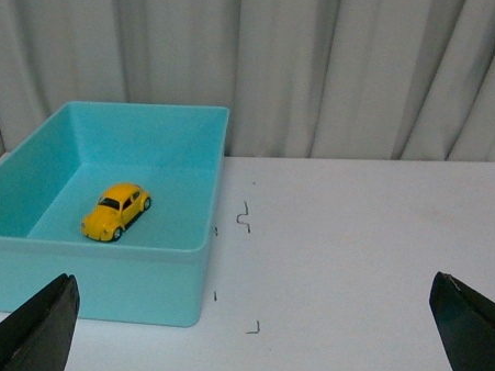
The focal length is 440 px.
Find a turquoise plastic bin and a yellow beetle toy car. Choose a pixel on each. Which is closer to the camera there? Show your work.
Turquoise plastic bin: pixel (63, 162), depth ≈ 59.7 cm
Yellow beetle toy car: pixel (124, 201), depth ≈ 50.8 cm
Comparison: 50.8 < 59.7
Closer to the camera: yellow beetle toy car
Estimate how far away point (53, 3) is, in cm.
56.6
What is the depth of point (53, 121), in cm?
56.9
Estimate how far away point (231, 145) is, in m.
0.655
